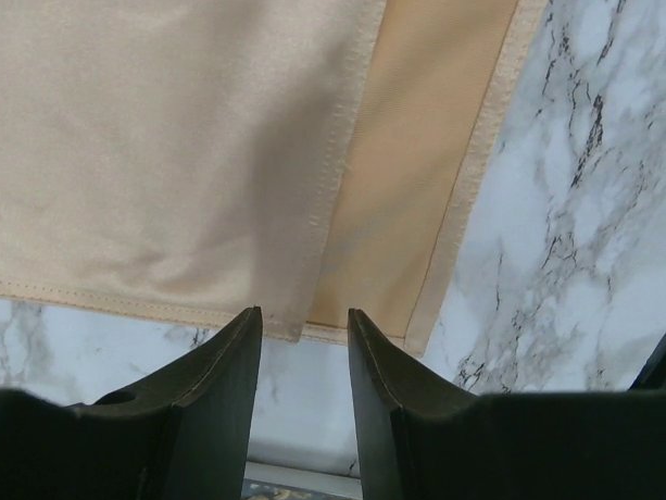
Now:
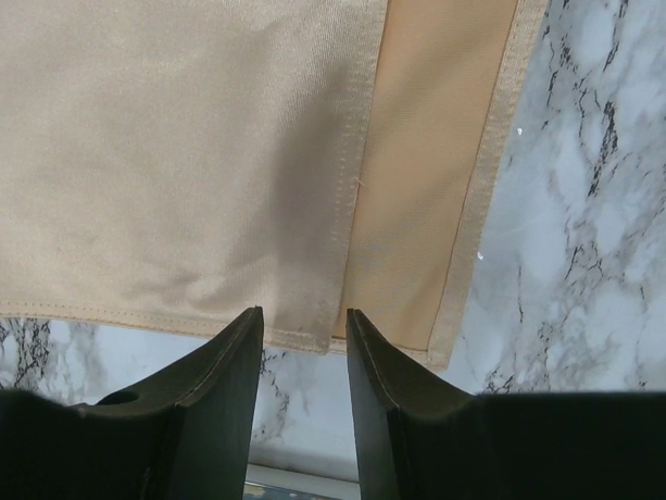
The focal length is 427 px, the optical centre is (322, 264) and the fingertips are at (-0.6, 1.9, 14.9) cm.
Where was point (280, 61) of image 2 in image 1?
[274, 29]
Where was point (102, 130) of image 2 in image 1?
[63, 85]
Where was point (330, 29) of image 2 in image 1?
[331, 1]
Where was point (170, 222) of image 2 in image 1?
[135, 195]
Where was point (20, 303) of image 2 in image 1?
out of view
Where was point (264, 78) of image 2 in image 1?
[254, 47]
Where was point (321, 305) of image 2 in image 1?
[296, 292]
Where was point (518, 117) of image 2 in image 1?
[514, 104]
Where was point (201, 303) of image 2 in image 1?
[164, 285]
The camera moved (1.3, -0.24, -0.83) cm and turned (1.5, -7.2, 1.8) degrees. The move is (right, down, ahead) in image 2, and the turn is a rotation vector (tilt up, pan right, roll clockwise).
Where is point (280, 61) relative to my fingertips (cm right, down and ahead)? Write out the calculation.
Same point in image 1: (274, 29)
Lens distortion: small
With the camera's turn undone = (274, 29) rotated by (-1.5, 7.2, -1.8) degrees = (321, 46)
Shift in x = 321 - 280 = 41 px
Pixels from centre = 321 - 322 = -1 px
Depth = (focal length · move right - pixels from centre · move ahead) / shift = (427 · 1.3 - (-1) · (-0.83)) / 41 = (555.1 - 0.83) / 41 = 554.27 / 41 = 13.5 cm
Right of the camera = (x - centre x) · depth / focal length = (280 - 322) · 13.5 / 427 = -1.3 cm
Down from the camera = (y - centre y) · depth / focal length = (61 - 264) · 13.5 / 427 = -6.4 cm
Offset = (right, down, depth) - fingertips = (-1.3, -6.4, 13.5) - (-0.6, 1.9, 14.9) = (-0.7, -8.3, -1.4) cm
Would the fingertips close on that exact spot? no
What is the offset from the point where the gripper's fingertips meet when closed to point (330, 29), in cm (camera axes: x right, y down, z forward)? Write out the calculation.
Same point in image 1: (331, 1)
Lens distortion: small
With the camera's turn undone = (331, 1) rotated by (-1.5, 7.2, -1.8) degrees = (376, 13)
Shift in x = 376 - 330 = 46 px
Pixels from centre = 376 - 322 = 54 px
Depth = (focal length · move right - pixels from centre · move ahead) / shift = (427 · 1.3 - 54 · (-0.83)) / 46 = (555.1 - (-44.82)) / 46 = 599.92 / 46 = 13.0 cm
Right of the camera = (x - centre x) · depth / focal length = (330 - 322) · 13.0 / 427 = 0.2 cm
Down from the camera = (y - centre y) · depth / focal length = (29 - 264) · 13.0 / 427 = -7.2 cm
Offset = (right, down, depth) - fingertips = (0.2, -7.2, 13.0) - (-0.6, 1.9, 14.9) = (0.8, -9.1, -1.9) cm
Would the fingertips close on that exact spot? no
